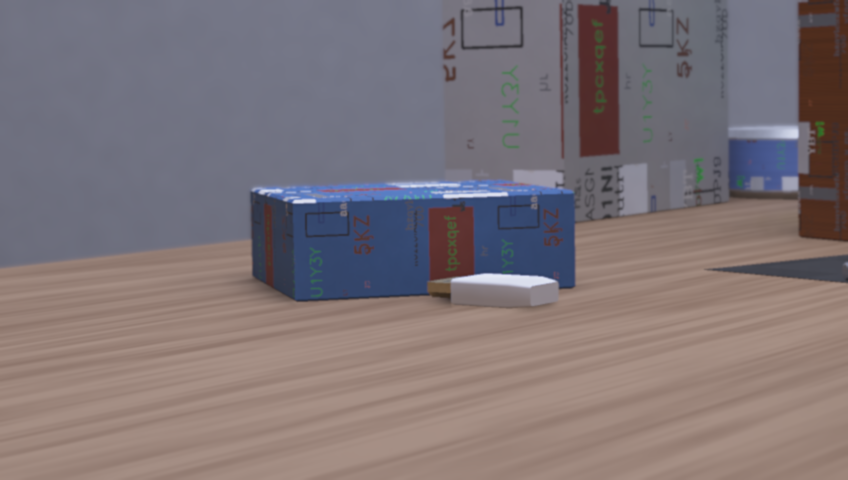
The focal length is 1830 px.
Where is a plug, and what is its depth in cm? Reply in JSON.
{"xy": [496, 290], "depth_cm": 48.8}
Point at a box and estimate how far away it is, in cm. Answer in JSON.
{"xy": [407, 236], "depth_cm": 51.7}
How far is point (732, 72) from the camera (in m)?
3.212
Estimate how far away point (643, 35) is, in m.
0.824
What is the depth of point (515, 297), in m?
0.485
